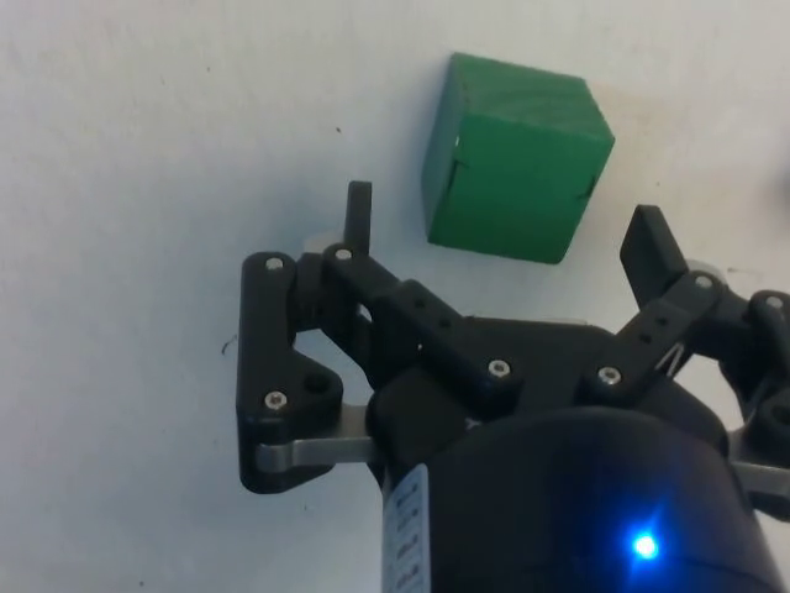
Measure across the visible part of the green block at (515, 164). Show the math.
Physical size ≈ 6.6 cm
Endpoints: (497, 255), (536, 69)
Size in the image = √((536 - 497)² + (255 - 69)²) = 190 px
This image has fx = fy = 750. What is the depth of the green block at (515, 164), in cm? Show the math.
Depth = focal length × physical size / size in the image = 750 × 6.6 / 190 = 26.1 cm
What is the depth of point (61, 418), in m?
0.378
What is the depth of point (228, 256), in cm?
31.7
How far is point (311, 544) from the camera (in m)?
0.449
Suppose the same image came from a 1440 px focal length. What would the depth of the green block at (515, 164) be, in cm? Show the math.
Depth = focal length × physical size / size in the image = 1440 × 6.6 / 190 = 50.0 cm
